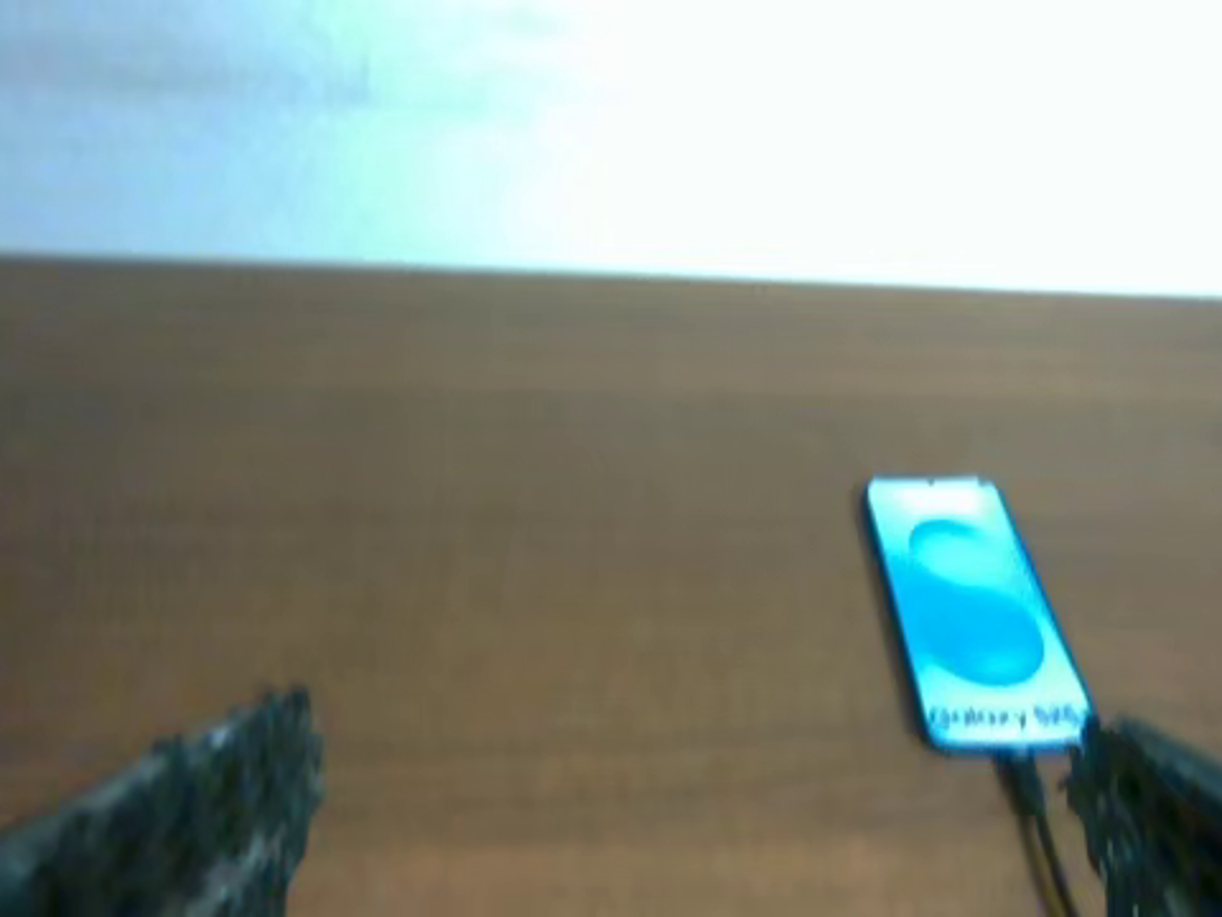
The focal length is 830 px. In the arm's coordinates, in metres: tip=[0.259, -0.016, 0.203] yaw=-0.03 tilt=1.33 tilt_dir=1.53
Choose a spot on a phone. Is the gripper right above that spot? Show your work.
Phone: at (1001, 691)
Where the gripper would land: below the image
Offset right in the image ~ 0.134 m
Offset up in the image ~ 0.155 m
Image right, in the arm's axes = (cos(yaw), sin(yaw)) = (cos(-0.03), sin(-0.03)) = (1.000, -0.030)
Image up, in the arm's axes = (-sin(yaw), cos(yaw)) = (0.030, 1.000)
Move = offset right * image right + offset up * image up = 0.134 * (1.000, -0.030) + 0.155 * (0.030, 1.000) = (0.139, 0.151) m
Target = tip + move = (0.259, -0.016) + (0.139, 0.151) = (0.398, 0.135) m
Distance to move = sqrt(0.139**2 + 0.151**2) = 0.205 m
Lined up (within 0.02 m)? 0.205 >= 0.02, so no
